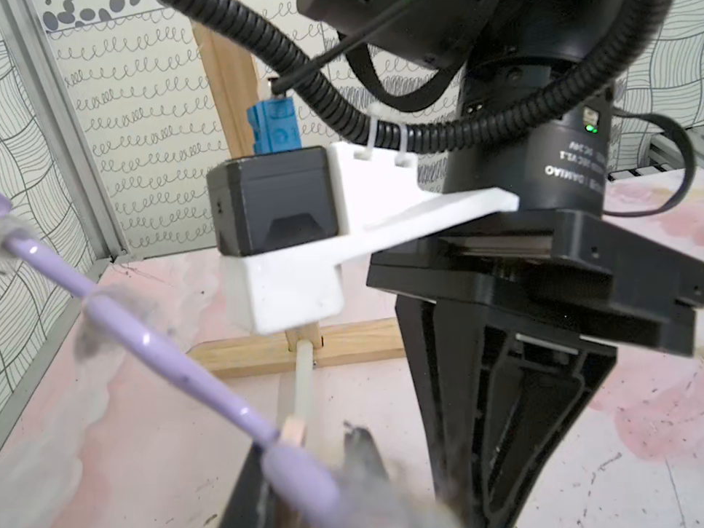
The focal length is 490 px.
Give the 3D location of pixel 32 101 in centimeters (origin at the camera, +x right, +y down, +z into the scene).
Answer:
(-37.2, -17.6, 51.9)

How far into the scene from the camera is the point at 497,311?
0.158 meters

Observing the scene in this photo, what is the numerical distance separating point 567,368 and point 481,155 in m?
0.073

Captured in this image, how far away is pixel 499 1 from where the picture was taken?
0.165 meters

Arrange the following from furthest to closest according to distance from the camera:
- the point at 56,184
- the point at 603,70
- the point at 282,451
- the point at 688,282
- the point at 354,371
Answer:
the point at 56,184, the point at 354,371, the point at 688,282, the point at 603,70, the point at 282,451

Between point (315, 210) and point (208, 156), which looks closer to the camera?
point (315, 210)

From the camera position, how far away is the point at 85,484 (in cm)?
36.5

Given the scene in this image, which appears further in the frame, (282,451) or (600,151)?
(600,151)

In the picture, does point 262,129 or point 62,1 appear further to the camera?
point 62,1

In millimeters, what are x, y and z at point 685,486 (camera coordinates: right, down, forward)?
(188, 115, 320)

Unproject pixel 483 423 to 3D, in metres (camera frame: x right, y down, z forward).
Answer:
(0.041, 0.046, 0.172)

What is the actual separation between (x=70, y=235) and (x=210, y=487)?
1.256 ft

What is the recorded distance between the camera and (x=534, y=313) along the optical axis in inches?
6.53

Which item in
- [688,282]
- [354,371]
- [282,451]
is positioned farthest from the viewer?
[354,371]

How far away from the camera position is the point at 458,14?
0.509 feet

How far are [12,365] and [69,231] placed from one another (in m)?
0.171

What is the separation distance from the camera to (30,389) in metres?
0.463

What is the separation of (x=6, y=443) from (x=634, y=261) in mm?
461

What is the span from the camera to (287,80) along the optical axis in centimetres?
13.7

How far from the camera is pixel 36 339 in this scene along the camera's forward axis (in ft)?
1.661

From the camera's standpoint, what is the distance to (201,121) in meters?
0.579

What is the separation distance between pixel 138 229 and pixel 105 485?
371 mm

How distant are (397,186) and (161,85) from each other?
19.39 inches
